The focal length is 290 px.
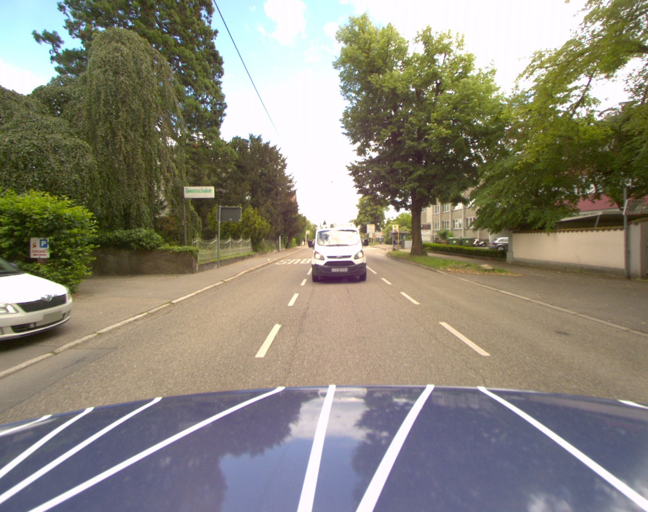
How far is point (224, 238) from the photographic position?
22294mm

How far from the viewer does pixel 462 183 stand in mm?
17572

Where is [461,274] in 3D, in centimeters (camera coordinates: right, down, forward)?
(613, 80, 1275)

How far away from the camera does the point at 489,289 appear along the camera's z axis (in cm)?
937

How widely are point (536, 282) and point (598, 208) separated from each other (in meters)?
20.4

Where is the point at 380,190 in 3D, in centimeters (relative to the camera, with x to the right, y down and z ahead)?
(396, -452, 1972)

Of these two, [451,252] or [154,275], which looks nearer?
[154,275]

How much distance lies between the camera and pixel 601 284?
9.09 meters

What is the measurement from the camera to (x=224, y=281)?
11956 millimetres

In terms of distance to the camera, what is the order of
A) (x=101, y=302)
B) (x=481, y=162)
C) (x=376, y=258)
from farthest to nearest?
(x=376, y=258) > (x=481, y=162) > (x=101, y=302)

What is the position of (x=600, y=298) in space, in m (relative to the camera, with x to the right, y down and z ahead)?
(7.31, 1.11, 7.49)

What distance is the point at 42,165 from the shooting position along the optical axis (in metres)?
8.48

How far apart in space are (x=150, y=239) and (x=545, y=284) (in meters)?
15.0

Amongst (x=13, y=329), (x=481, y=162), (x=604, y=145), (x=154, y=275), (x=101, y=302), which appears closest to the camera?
(x=13, y=329)

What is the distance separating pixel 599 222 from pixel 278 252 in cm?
2501

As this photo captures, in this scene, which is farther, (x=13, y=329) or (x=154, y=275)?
(x=154, y=275)

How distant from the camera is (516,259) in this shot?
1525 centimetres

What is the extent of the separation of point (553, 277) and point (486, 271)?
2.24 meters

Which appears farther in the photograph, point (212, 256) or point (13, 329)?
point (212, 256)

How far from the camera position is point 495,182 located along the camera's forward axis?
52.2ft

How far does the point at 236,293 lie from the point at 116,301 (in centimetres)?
312

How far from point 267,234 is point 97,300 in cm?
1650

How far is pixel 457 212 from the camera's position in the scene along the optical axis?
4773 centimetres
